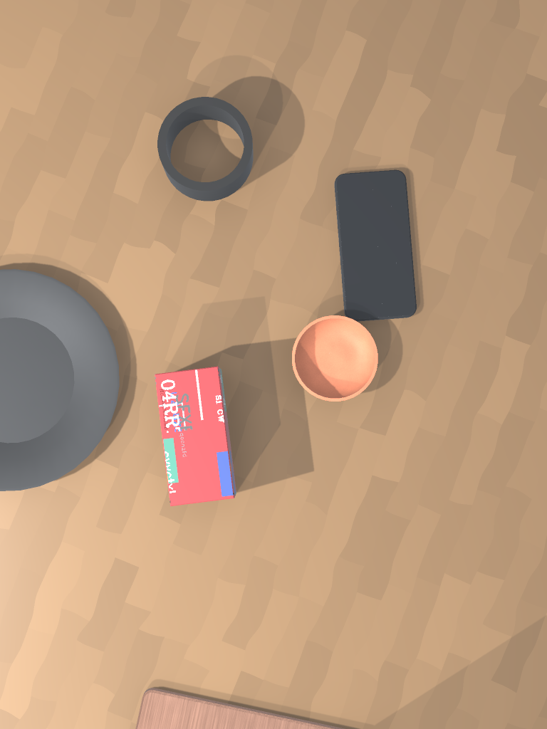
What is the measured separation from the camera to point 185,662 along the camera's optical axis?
3.364 ft

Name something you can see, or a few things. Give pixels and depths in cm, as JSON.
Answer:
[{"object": "box", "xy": [195, 436], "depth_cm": 96.6}]

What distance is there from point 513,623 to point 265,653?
0.249m

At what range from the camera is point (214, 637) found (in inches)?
40.42

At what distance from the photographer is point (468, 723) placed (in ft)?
3.360

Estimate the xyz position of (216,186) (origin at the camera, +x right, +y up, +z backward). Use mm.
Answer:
(-55, 173, -1002)

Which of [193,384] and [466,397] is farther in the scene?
[466,397]

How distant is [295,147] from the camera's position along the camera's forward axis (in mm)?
1053

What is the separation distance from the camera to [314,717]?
1.023 m

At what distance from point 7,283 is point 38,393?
0.113 meters

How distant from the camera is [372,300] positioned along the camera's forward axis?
1037 mm

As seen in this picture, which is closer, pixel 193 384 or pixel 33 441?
pixel 193 384

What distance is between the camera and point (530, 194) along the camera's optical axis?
1.052 meters

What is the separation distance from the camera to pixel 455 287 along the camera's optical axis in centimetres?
104.7

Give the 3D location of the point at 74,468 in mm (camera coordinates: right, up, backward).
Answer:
(-196, -102, -1018)

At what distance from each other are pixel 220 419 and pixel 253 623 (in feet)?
0.714

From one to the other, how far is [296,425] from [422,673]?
27.7 centimetres
